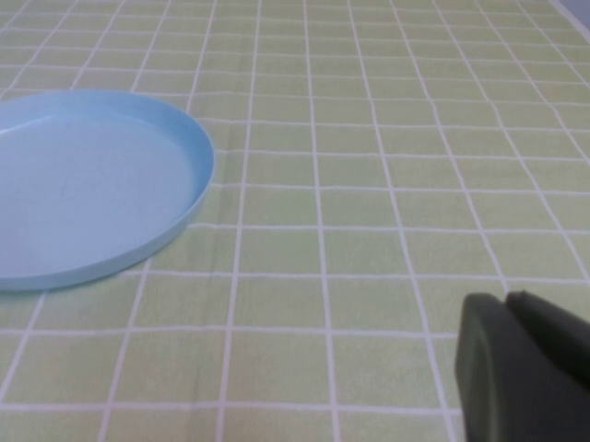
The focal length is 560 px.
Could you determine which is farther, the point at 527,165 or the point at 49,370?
the point at 527,165

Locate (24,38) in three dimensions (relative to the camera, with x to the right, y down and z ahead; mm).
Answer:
(-243, -176, 510)

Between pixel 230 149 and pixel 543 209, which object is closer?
pixel 543 209

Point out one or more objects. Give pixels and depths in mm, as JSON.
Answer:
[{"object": "blue plate", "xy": [93, 184], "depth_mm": 360}]

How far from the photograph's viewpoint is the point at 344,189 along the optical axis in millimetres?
371

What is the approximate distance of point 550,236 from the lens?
34.5 cm

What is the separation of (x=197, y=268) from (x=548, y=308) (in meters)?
0.23

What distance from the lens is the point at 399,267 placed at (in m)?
0.32

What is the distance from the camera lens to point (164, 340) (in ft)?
0.91

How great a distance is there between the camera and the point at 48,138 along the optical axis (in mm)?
395

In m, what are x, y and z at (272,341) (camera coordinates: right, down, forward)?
(-0.010, 0.054, 0.279)

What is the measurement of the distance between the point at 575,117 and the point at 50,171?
0.40m

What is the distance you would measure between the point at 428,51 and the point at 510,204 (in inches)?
8.88

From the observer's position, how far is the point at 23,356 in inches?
10.48

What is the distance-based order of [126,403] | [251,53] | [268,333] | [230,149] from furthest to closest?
[251,53] > [230,149] > [268,333] > [126,403]

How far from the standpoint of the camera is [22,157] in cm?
37.8

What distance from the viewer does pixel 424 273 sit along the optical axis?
318mm

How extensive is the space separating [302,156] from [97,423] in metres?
0.23
